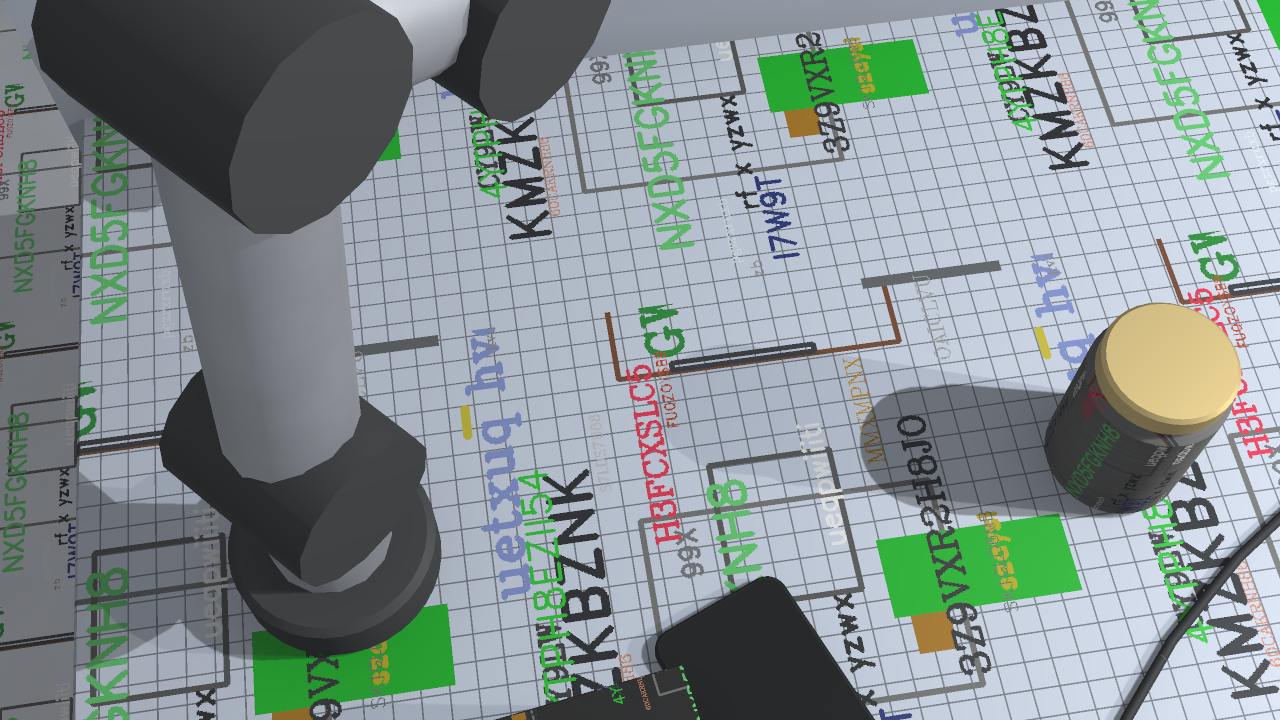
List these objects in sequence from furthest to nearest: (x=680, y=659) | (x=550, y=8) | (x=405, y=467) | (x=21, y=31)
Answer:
1. (x=21, y=31)
2. (x=680, y=659)
3. (x=405, y=467)
4. (x=550, y=8)

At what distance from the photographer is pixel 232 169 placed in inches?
17.80

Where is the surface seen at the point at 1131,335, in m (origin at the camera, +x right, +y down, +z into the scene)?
(0.240, -0.012, 0.750)

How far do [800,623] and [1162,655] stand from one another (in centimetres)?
18.5

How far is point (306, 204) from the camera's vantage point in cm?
49.6

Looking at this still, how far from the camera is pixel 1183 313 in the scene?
2.481ft

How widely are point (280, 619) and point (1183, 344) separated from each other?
46.2 cm

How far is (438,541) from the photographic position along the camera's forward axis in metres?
0.796

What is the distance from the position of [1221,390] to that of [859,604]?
20.9cm

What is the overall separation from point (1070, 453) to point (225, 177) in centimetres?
50.0

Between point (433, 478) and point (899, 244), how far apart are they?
0.305 metres

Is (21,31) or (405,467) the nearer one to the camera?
(405,467)

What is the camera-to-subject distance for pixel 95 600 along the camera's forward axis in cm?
79.8

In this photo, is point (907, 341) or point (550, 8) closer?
point (550, 8)

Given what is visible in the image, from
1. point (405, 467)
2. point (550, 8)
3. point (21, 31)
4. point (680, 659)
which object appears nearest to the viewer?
point (550, 8)

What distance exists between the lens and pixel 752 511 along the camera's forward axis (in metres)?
0.824

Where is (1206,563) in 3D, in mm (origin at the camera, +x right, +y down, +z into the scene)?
(299, 108, 812)

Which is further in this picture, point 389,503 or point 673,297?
point 673,297

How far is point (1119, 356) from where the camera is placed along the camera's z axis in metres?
0.745

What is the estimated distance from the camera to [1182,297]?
0.889 meters

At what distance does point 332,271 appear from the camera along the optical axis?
564 mm

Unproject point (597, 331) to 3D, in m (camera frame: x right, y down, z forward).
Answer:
(-0.024, -0.016, 0.876)

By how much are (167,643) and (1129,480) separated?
498mm
